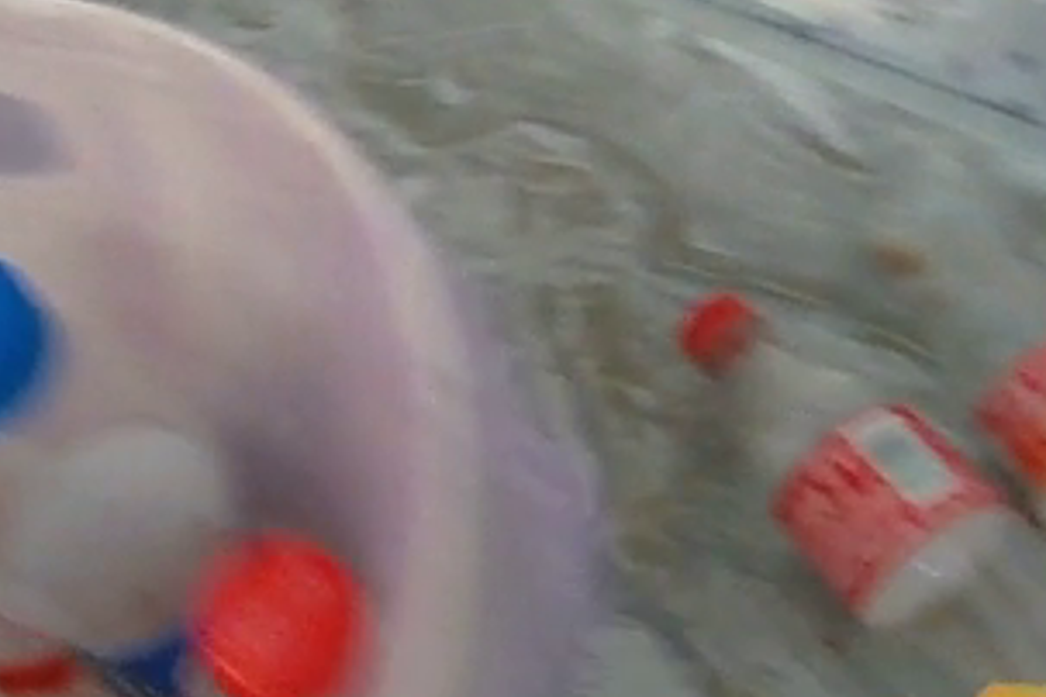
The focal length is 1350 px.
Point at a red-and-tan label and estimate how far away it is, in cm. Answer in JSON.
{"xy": [882, 484], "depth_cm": 43.8}
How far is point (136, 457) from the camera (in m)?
0.313
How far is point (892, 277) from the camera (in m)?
0.567
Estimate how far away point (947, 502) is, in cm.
43.0
